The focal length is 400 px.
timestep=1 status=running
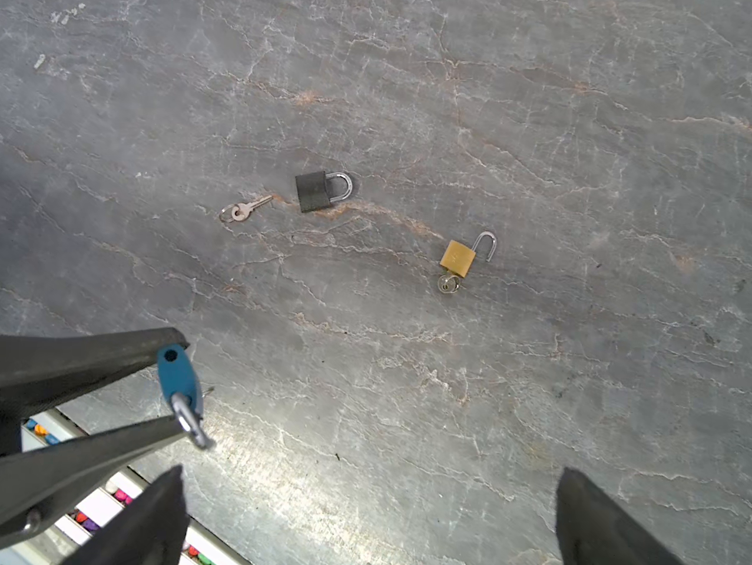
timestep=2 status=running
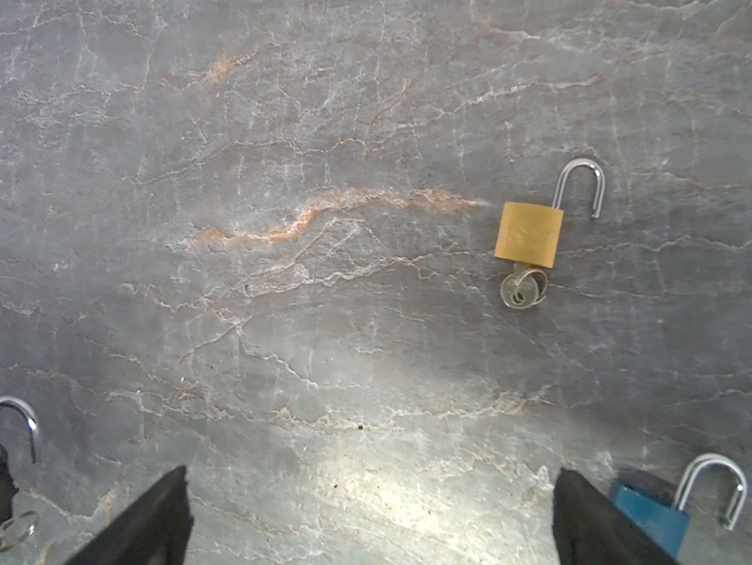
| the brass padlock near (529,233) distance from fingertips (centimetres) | 12.2 |
